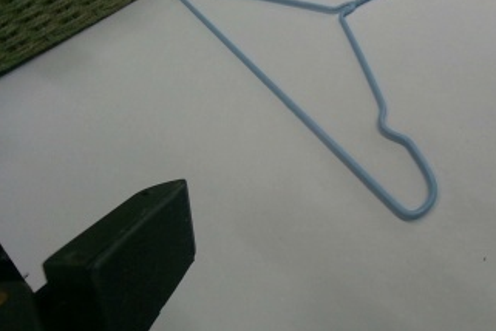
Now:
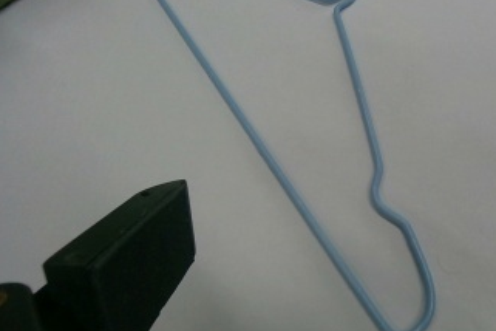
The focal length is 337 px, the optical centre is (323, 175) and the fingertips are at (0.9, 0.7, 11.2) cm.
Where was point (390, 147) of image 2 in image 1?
[391, 95]
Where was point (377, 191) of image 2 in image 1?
[384, 121]
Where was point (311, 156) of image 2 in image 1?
[328, 106]
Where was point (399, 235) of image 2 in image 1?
[404, 149]
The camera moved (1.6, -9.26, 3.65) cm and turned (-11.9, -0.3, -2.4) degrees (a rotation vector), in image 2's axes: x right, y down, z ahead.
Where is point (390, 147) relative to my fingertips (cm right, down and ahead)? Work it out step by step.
Same point in image 1: (391, 95)
Lens distortion: small
Corrected for the turn = (391, 95) rotated by (11.9, 0.3, 2.4) degrees = (403, 19)
Disparity in y = 19 - 147 = -128 px
Pixels from centre = 19 - 175 = -156 px
Depth = (focal length · move down - pixels from centre · move ahead) / disparity = (337 · (-9.26) - (-156) · 3.65) / (-128) = (-3120.62 - (-569.4)) / (-128) = -2551.22 / (-128) = 19.9 cm
Right of the camera = (x - centre x) · depth / focal length = (390 - 323) · 19.9 / 337 = 4.0 cm
Down from the camera = (y - centre y) · depth / focal length = (147 - 175) · 19.9 / 337 = -1.7 cm
From the fingertips = (right, down, depth) - fingertips = (4.0, -1.7, 19.9) - (0.9, 0.7, 11.2) = (3.1, -2.4, 8.7) cm
Between the fingers? no
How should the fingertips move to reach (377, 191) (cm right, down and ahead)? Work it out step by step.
Same point in image 1: (384, 121)
Lens distortion: small
Corrected for the turn = (384, 121) rotated by (11.9, 0.3, 2.4) degrees = (393, 48)
Disparity in y = 48 - 191 = -143 px
Pixels from centre = 48 - 175 = -127 px
Depth = (focal length · move down - pixels from centre · move ahead) / disparity = (337 · (-9.26) - (-127) · 3.65) / (-143) = (-3120.62 - (-463.55)) / (-143) = -2657.07 / (-143) = 18.6 cm
Right of the camera = (x - centre x) · depth / focal length = (377 - 323) · 18.6 / 337 = 3.0 cm
Down from the camera = (y - centre y) · depth / focal length = (191 - 175) · 18.6 / 337 = 0.9 cm
From the fingertips = (right, down, depth) - fingertips = (3.0, 0.9, 18.6) - (0.9, 0.7, 11.2) = (2.1, 0.2, 7.4) cm
Between the fingers? no
